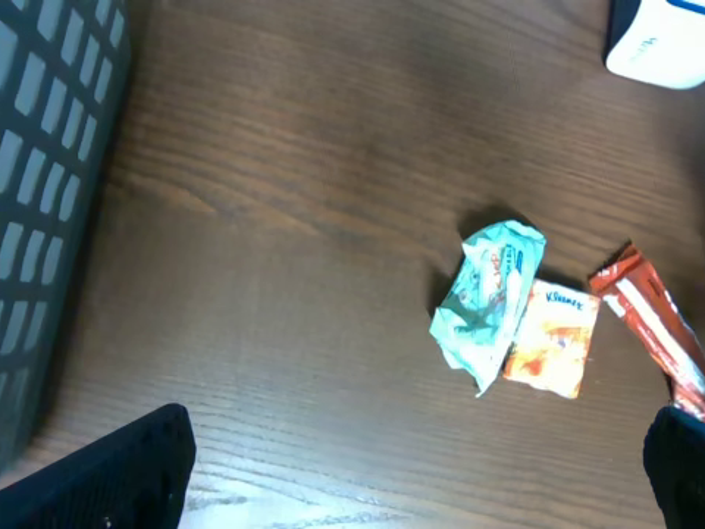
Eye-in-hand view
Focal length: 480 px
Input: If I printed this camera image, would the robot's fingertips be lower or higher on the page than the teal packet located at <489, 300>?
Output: In the camera image, the robot's fingertips appear lower than the teal packet located at <489, 300>.
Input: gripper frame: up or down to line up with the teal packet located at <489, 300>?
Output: In the gripper frame, pointing straight at the teal packet located at <489, 300> requires the gripper to move down.
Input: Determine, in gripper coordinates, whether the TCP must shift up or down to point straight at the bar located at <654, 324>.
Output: In the gripper's own frame, the vertical direction toward the bar located at <654, 324> is down.
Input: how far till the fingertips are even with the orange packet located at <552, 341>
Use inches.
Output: It's 7.9 inches.
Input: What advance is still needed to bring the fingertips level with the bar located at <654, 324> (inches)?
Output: 9.2 inches from the fingertips.
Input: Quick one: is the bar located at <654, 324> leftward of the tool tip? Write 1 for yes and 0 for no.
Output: 0
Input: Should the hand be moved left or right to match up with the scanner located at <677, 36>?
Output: Looks like right.
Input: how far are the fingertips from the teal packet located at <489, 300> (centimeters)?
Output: Approximately 22.8 centimeters.
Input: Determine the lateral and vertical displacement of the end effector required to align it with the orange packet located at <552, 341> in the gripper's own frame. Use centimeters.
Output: It's 9.4 centimeters to the right and 11.8 centimeters down in the gripper's frame.
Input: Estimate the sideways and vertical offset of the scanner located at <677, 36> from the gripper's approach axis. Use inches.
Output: The in-plane displacement from the gripper axis to the scanner located at <677, 36> amounts to 7.5 inches to the right and 2.8 inches up.
